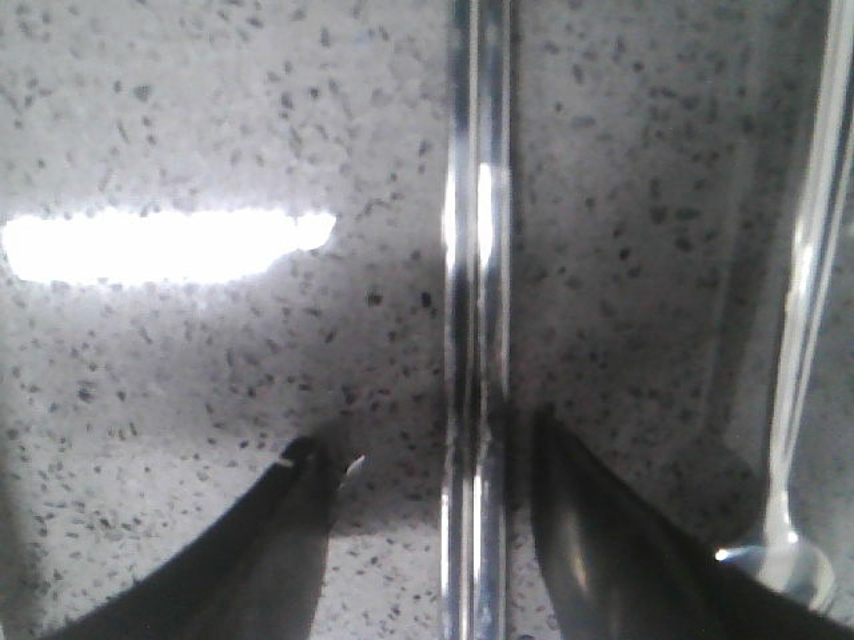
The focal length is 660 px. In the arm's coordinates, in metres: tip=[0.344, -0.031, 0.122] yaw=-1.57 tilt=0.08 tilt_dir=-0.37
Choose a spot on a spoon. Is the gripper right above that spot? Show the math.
Spoon: pixel (807, 335)
Going straight down, the gripper lands at: (437, 456)
Offset right in the image ≈ 0.068 m
Offset up in the image ≈ 0.023 m
Image right, in the arm's axes = (cos(yaw), sin(yaw)) = (cos(-1.57), sin(-1.57)) = (0.001, -1.000)
Image up, in the arm's axes = (-sin(yaw), cos(yaw)) = (1.000, 0.001)
Move = offset right × image right + offset up × image up = 0.068 × (0.001, -1.000) + 0.023 × (1.000, 0.001) = (0.023, -0.068) m
New position = tip + move = (0.344, -0.031) + (0.023, -0.068) = (0.367, -0.099) m
Distance to move = √(0.023² + (-0.068)²) = 0.072 m
Lined up (within 0.02 m)? 0.072 ≥ 0.02, so no
